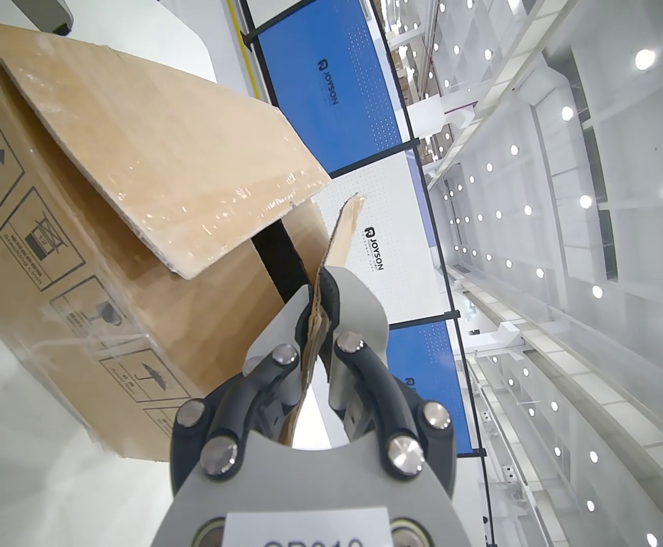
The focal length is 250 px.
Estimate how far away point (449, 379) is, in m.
2.333
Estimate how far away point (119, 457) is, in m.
0.214
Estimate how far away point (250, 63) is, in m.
2.071
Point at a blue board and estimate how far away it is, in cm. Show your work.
Position in the image: (321, 57)
Edges: (278, 101), (380, 66)
Apparent size = √((380 - 278)² + (101 - 66)²) = 108 px
Real size ≈ 94.8 cm
Distance = focal length · real size / apparent size = 250 · 94.8 / 108 = 219.4 cm
